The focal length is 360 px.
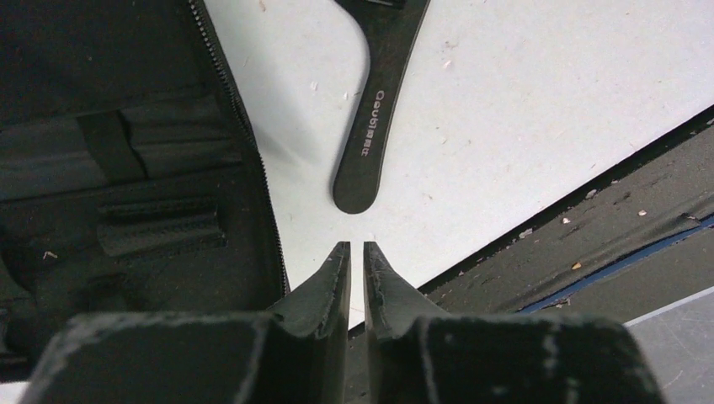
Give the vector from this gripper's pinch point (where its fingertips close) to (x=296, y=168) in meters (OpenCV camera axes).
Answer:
(-0.028, -0.035, 0.020)

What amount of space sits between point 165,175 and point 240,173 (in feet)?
0.11

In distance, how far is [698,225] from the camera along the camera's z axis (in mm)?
190

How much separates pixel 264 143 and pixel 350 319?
0.14 m

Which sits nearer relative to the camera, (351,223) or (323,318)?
(323,318)

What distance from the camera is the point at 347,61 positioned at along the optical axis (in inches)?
5.51

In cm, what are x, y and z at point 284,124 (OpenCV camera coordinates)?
(-3.2, -3.4, 15.5)

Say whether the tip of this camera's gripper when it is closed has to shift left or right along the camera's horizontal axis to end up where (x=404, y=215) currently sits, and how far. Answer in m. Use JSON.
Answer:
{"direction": "right", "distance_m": 0.025}

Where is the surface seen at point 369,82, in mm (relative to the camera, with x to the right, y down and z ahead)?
(4, -48, 145)

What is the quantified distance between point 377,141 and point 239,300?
0.10 meters

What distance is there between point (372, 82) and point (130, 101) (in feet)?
0.31

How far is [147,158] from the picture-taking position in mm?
154

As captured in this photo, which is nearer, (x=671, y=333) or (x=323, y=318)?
(x=323, y=318)

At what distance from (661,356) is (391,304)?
0.31 meters

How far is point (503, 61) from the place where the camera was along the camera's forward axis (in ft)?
0.46

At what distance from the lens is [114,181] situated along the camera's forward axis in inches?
6.25

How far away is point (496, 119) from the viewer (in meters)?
0.16

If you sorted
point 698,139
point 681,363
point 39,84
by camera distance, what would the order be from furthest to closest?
point 681,363 → point 698,139 → point 39,84

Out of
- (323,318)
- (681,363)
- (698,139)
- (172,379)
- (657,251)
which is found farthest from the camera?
(681,363)

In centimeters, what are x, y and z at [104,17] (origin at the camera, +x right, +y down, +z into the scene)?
(-8.7, -6.3, 12.2)

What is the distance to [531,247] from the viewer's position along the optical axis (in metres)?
0.20

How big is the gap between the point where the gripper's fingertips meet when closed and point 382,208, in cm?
4.1

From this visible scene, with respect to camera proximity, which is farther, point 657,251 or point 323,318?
point 657,251

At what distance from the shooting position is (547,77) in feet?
0.47

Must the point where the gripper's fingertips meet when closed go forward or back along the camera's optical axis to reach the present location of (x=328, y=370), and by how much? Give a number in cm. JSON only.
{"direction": "back", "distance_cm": 8.8}

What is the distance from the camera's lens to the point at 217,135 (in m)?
0.15

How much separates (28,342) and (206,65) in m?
0.17
